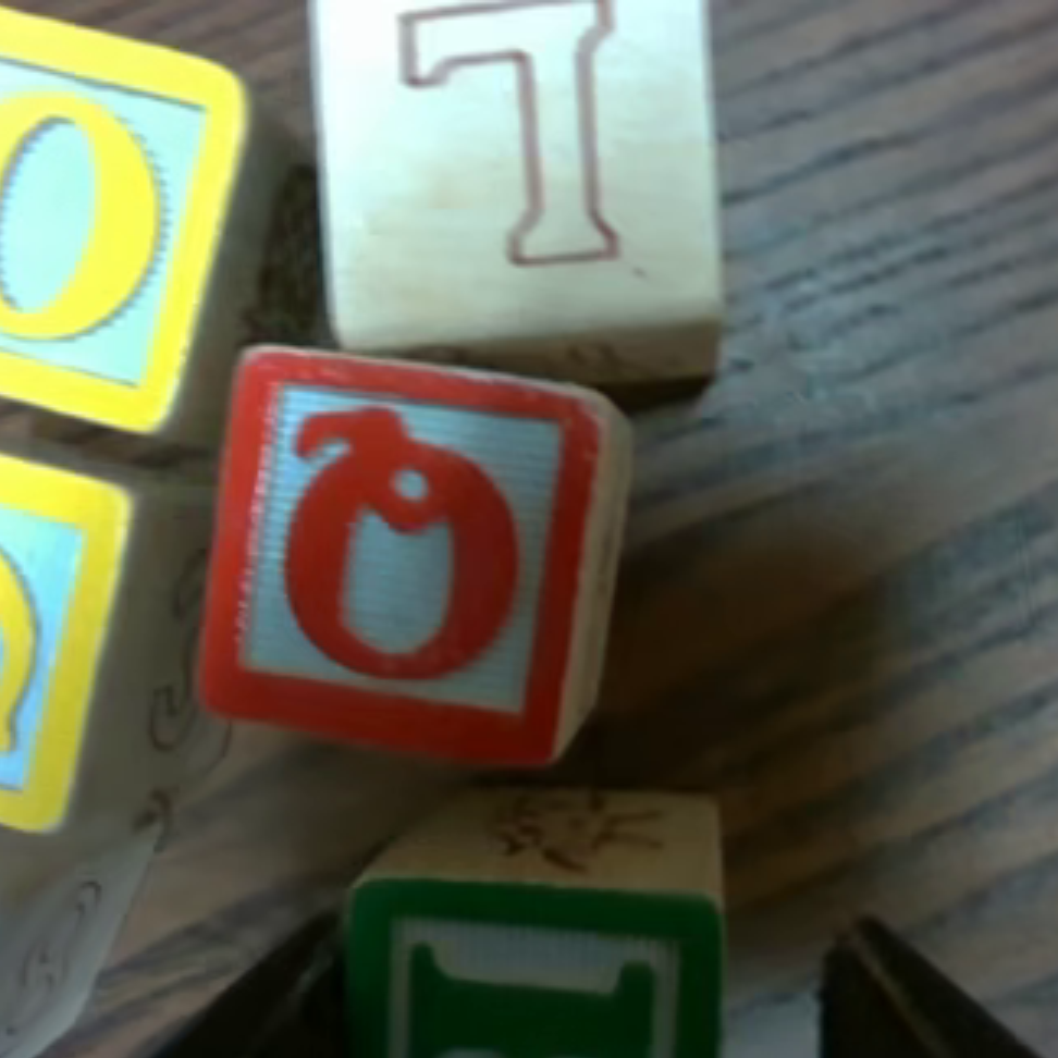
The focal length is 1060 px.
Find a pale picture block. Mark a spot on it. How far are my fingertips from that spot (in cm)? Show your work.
Where the fingertips would meet: at (585, 972), depth ≈ 9.5 cm
Pale picture block: at (537, 912), depth ≈ 7.9 cm
Ahead = object depth - fingertip depth = 7.9 - 9.5 = -1.6 cm
Right of the fingertips ≈ -0.4 cm
Down from the fingertips ≈ -1.0 cm
Distance = √(ahead² + right² + down²) = √((-1.6)² + (-0.4)² + (-1.0)²) = 1.9 cm
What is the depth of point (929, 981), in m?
0.077
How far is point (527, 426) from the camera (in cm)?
8.1
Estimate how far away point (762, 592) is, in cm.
10.9
